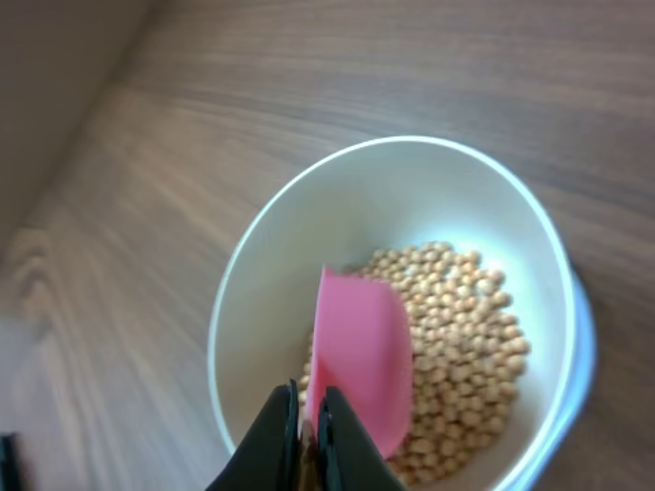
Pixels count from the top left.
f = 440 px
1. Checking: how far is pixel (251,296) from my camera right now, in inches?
The camera is 9.7 in from pixel (251,296).
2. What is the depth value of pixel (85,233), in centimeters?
Depth: 61.0 cm.
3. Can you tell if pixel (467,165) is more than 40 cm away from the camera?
No.
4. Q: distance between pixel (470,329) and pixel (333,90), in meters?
Estimated: 0.275 m.
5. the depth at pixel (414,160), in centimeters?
20.8 cm.
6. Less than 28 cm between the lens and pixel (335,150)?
No.
